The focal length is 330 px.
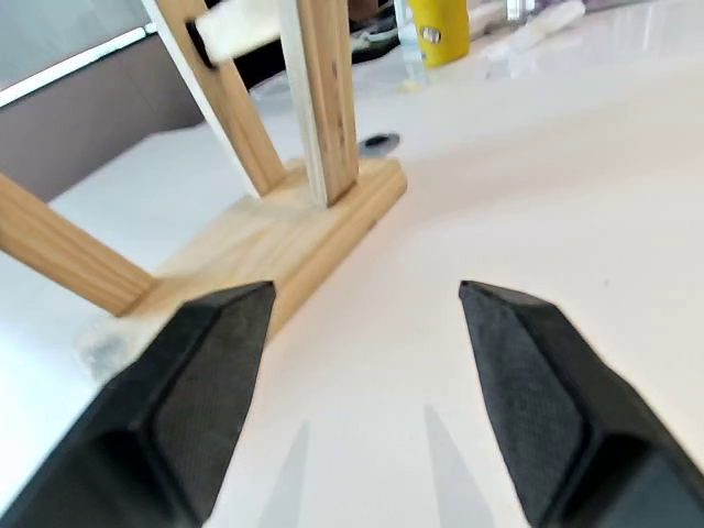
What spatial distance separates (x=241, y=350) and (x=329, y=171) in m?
0.175

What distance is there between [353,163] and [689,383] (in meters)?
0.216

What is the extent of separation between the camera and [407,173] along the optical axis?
291mm

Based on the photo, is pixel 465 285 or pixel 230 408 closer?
pixel 230 408

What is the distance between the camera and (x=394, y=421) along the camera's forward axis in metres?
0.142

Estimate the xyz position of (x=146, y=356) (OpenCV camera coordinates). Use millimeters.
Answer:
(-38, 14, 60)

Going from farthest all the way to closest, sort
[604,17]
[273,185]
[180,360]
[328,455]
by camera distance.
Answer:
1. [604,17]
2. [273,185]
3. [328,455]
4. [180,360]

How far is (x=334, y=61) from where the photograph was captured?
0.195 m

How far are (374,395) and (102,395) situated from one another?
116 mm

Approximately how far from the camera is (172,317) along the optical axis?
0.070 meters

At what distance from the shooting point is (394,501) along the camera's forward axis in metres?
0.122

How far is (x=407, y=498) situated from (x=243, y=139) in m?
0.274

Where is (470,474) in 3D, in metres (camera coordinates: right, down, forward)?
(0.041, 0.070, 0.120)

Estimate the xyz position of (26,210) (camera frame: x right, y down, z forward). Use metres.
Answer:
(-0.187, -0.040, 0.188)

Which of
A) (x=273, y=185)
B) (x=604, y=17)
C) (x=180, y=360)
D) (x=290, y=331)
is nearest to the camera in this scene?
(x=180, y=360)

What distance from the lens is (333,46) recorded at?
7.50 inches

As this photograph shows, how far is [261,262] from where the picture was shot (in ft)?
0.733

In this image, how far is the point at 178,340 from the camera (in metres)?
0.064

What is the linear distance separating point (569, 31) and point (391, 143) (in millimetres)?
298

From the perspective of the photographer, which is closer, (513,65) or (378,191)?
(378,191)

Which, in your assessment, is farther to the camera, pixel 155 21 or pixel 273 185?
pixel 273 185

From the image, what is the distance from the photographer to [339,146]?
226 mm
